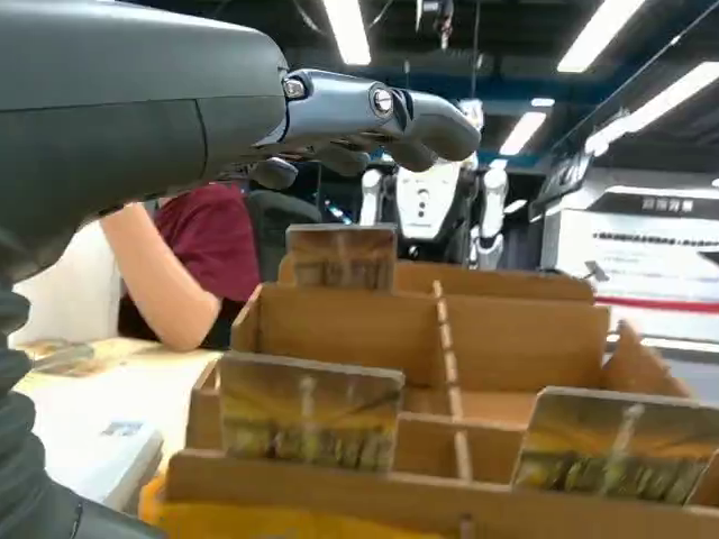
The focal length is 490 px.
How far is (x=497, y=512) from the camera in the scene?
0.478ft

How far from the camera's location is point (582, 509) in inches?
5.70

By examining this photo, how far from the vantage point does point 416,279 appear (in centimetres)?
29.2

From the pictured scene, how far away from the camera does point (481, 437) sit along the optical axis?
0.17 meters

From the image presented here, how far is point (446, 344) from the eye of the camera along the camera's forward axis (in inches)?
8.73

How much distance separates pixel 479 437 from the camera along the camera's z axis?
6.72 inches

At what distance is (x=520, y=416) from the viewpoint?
0.795 ft

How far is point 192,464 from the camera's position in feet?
0.48
